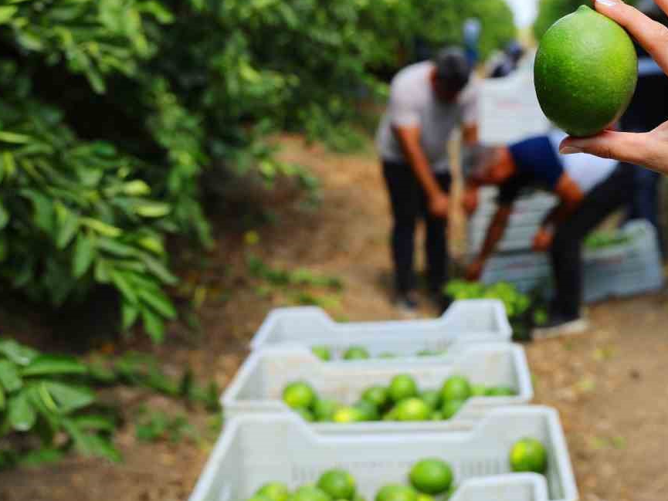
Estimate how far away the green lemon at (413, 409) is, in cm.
331.4
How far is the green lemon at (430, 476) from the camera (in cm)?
296.5
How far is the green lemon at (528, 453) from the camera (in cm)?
294.5
